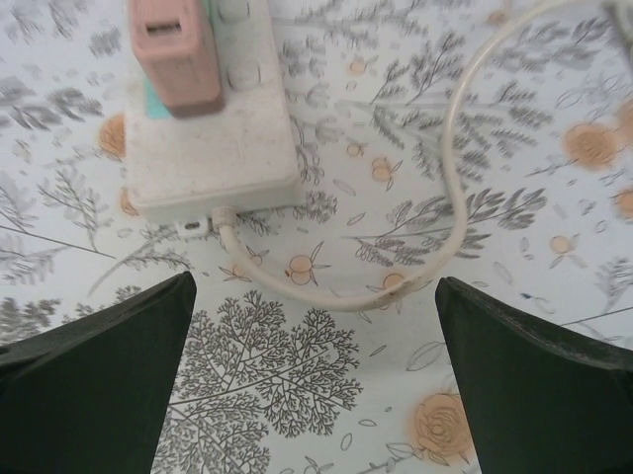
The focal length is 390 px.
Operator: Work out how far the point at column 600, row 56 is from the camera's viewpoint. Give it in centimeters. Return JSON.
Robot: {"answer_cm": 24}
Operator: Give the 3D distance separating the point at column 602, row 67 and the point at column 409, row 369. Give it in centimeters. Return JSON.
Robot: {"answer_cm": 22}
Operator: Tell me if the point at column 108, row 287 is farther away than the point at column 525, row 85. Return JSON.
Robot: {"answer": false}
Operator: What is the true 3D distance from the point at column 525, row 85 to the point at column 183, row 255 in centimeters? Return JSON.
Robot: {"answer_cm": 22}
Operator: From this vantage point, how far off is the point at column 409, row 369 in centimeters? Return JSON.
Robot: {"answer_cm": 18}
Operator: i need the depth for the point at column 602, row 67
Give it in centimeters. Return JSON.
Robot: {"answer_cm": 23}
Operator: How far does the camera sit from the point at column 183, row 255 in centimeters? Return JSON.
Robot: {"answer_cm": 20}
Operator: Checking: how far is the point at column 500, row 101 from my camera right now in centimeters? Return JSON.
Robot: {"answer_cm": 23}
